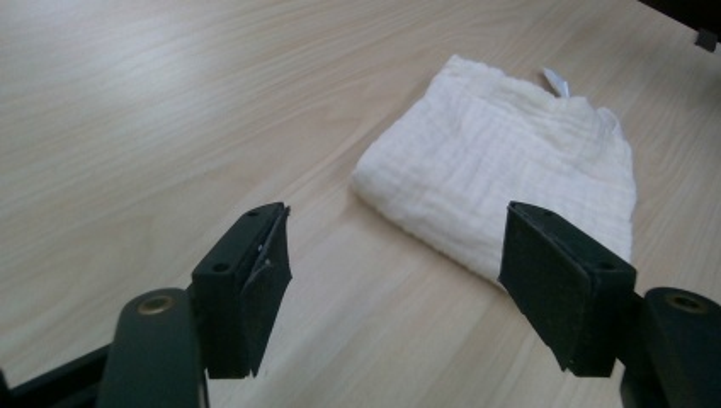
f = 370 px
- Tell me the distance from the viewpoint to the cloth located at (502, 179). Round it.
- The cloth located at (502, 179) sits about 21 centimeters away.
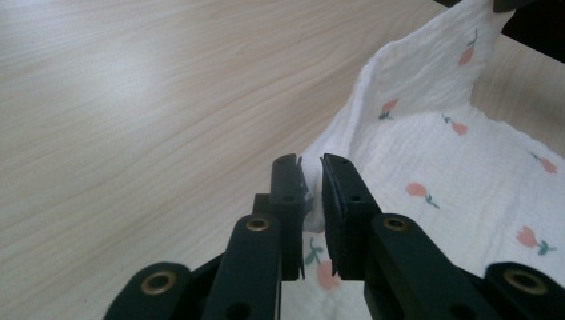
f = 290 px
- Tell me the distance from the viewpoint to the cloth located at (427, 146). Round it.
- The cloth located at (427, 146) sits about 24 centimeters away.
